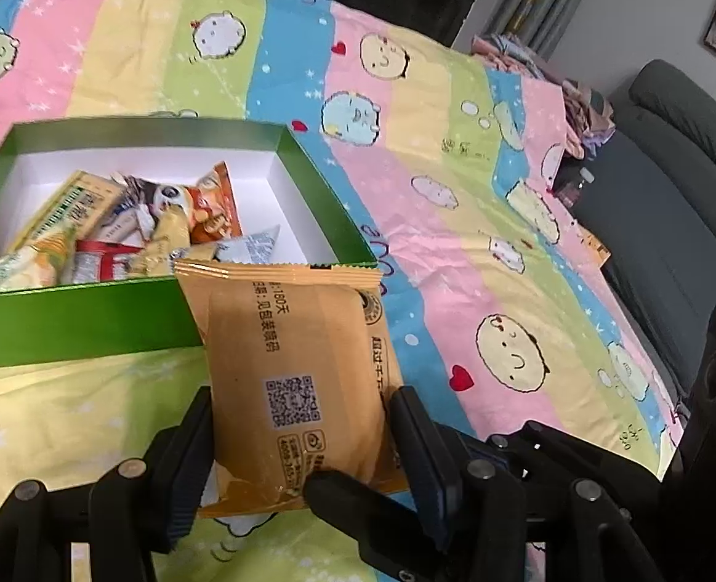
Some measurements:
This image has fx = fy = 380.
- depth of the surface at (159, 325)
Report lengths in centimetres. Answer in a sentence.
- The surface at (159, 325) sits 19.7cm from the camera.
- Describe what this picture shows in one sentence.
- A black robotic gripper holds an orange-brown packet with a QR code in front of a green box of snacks on a colorful striped cartoon-print fabric.
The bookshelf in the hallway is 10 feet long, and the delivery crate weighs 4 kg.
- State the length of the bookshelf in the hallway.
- The bookshelf in the hallway is 10 feet long.
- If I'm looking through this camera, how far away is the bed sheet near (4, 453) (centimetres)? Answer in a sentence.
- The bed sheet near (4, 453) has a depth from the camera of 12.4cm.
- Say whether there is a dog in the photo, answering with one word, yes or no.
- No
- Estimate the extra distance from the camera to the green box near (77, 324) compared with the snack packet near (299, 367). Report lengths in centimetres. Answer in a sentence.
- The difference in camera distance, the green box near (77, 324) minus the snack packet near (299, 367), is 5.7cm.
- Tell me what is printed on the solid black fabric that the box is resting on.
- The fabric isn't solid black; it has pastel stripes with cartoon characters and hearts.
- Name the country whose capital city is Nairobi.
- Nairobi is the capital of Kenya.
